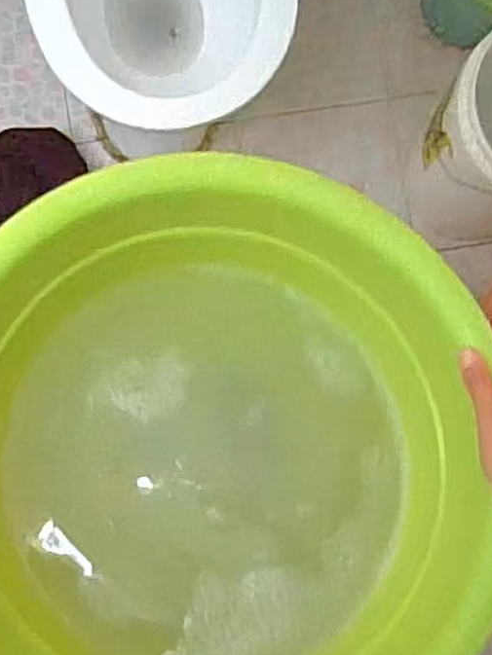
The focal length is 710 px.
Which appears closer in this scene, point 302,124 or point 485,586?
point 485,586

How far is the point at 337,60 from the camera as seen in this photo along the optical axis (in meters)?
1.33

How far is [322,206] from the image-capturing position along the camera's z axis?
59.8 centimetres

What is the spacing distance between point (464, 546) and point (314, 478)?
141mm

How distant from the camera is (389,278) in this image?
0.61m

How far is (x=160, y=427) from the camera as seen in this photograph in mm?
663

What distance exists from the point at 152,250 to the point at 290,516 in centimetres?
28.9

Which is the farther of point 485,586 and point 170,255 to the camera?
point 170,255

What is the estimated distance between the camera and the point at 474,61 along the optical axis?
3.518 feet

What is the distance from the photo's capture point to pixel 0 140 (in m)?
1.17

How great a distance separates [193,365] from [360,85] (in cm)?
84.4

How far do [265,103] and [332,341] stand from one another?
2.512 feet

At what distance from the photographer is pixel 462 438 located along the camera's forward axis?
608 mm

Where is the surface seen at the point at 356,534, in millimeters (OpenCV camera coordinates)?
(101, 194, 655)

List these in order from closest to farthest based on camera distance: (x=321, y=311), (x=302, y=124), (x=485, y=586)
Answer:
(x=485, y=586)
(x=321, y=311)
(x=302, y=124)

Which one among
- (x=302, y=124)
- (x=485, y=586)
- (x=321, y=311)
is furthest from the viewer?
(x=302, y=124)

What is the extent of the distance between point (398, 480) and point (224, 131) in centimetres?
85.5

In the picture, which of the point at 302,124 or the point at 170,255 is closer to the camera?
the point at 170,255

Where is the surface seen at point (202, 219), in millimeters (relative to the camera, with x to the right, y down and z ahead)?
(-40, -91, 618)

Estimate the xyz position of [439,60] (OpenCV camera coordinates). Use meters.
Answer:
(0.347, -0.481, 1.382)

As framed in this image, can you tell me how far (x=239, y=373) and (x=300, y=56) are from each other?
0.84 meters

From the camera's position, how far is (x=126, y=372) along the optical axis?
0.68m

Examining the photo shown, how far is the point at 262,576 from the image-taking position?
2.069 ft
